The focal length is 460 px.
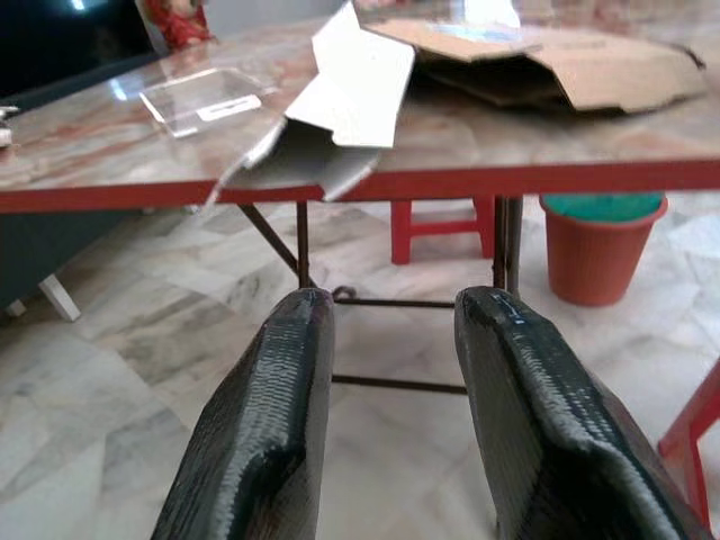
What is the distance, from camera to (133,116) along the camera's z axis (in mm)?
501

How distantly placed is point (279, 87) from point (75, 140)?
211 millimetres

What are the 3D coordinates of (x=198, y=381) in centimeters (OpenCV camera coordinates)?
(-41.8, 29.1, 116.2)

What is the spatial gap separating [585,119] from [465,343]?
23.5cm

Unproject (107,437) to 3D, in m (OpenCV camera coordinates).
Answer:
(-0.594, 0.394, 1.062)

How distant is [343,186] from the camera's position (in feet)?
0.720

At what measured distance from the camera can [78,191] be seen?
0.338 m

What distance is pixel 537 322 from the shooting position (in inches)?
2.92

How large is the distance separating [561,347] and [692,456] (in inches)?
34.26

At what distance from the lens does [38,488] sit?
98.0 cm

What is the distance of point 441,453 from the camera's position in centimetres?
91.4

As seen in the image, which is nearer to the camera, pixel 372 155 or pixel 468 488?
pixel 372 155

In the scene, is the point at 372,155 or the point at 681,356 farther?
the point at 681,356

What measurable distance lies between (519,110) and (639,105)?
0.068 m

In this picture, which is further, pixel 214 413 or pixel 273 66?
pixel 273 66

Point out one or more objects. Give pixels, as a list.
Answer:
- orange-red bin [597, 246]

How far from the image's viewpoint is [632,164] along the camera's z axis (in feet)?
0.744

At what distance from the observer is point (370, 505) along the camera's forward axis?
855mm
